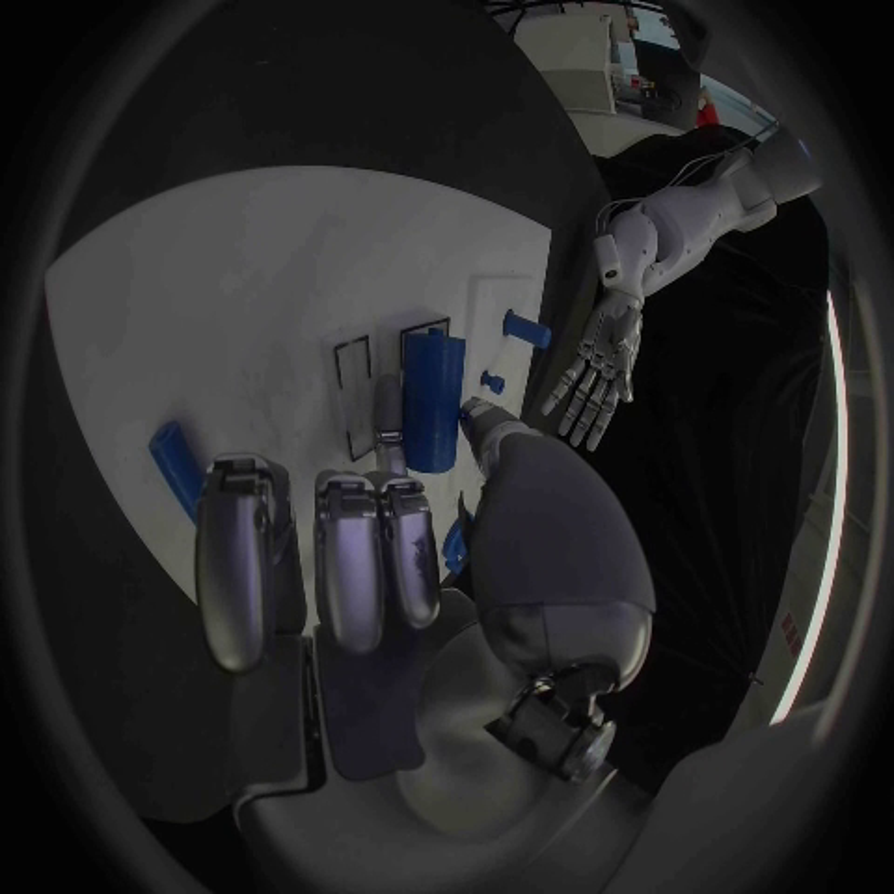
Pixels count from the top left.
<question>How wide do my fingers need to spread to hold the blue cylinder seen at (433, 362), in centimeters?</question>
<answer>My estimate is 3.0 centimeters.</answer>
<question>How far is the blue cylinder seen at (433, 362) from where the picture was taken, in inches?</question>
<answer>The camera is 4.9 inches from the blue cylinder seen at (433, 362).</answer>
